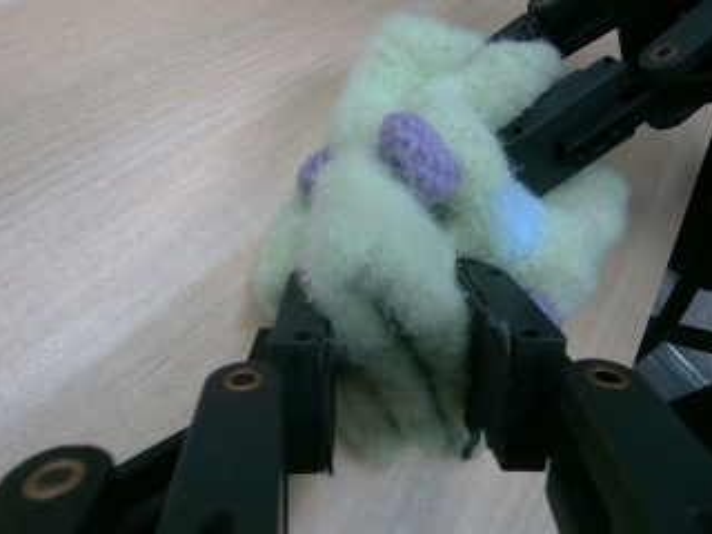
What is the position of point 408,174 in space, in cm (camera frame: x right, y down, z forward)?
(1.1, -1.9, 10.0)

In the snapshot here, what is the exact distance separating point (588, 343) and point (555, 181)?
0.061 m

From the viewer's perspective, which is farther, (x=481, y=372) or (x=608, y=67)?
(x=608, y=67)

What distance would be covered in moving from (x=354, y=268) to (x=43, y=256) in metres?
0.064

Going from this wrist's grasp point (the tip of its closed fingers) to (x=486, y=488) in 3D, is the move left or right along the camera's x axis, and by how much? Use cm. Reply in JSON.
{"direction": "right", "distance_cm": 2.2}

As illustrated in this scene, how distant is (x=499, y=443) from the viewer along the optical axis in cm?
7.4

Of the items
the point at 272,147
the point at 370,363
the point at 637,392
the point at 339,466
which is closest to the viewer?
the point at 637,392

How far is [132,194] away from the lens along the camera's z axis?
0.108 metres

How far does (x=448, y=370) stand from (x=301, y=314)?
0.028 meters

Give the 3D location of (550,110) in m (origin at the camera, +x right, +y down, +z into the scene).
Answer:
(0.047, -0.038, 0.117)

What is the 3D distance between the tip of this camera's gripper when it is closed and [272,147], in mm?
54

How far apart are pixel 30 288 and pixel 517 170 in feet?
0.357

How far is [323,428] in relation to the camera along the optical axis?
0.072 meters

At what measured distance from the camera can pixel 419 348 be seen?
0.083 meters

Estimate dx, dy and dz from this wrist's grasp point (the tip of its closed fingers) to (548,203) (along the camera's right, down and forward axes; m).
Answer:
(0.038, -0.023, 0.006)

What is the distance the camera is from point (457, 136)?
0.104 meters

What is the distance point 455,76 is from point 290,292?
2.80 inches

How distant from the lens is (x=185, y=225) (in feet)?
0.363

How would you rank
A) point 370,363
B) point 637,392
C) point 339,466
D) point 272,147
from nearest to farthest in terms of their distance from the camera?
point 637,392, point 370,363, point 339,466, point 272,147

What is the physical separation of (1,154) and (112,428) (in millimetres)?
61

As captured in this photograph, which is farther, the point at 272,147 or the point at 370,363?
the point at 272,147

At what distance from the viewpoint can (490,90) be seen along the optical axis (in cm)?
11.7

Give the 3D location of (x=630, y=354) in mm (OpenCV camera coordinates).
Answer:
(93, 30, 163)

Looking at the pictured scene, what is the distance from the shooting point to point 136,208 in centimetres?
10.7

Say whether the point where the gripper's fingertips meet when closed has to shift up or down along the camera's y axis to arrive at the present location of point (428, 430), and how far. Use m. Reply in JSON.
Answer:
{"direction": "down", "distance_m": 0.023}

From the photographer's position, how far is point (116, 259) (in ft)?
0.331

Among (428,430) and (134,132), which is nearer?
(428,430)
